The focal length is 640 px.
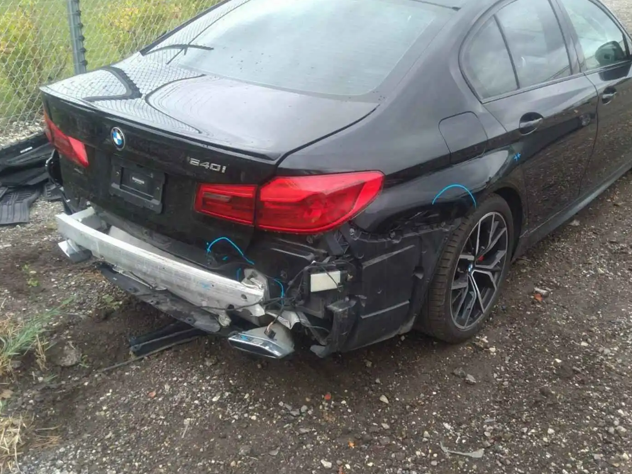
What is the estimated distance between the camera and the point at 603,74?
3901 mm

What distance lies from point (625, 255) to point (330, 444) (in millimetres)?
2595

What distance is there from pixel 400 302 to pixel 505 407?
73 centimetres

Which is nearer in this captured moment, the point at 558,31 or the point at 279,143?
the point at 279,143

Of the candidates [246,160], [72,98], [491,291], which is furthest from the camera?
[491,291]

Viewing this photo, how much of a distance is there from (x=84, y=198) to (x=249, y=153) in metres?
1.10

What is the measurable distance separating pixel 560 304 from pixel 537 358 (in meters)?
0.58

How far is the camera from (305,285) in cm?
237

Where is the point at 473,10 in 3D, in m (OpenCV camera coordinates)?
(0.75, -1.08, 3.03)

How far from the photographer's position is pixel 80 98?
2.80 m

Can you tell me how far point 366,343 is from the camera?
261cm

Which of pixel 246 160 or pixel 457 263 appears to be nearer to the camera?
pixel 246 160

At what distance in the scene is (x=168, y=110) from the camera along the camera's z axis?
8.46ft

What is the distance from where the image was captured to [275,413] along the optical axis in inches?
108

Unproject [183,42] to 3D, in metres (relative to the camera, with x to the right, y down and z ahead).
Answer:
(-0.68, -1.00, 3.36)

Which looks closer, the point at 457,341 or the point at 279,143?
the point at 279,143

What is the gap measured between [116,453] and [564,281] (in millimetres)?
2669

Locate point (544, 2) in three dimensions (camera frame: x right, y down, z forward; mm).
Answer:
(1298, -1330, 3579)

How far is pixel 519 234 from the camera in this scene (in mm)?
3408

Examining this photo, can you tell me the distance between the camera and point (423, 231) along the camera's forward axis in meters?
2.60

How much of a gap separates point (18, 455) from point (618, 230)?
3.91 meters

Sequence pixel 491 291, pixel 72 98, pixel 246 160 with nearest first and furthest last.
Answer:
pixel 246 160 → pixel 72 98 → pixel 491 291

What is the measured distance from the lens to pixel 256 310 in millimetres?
2463
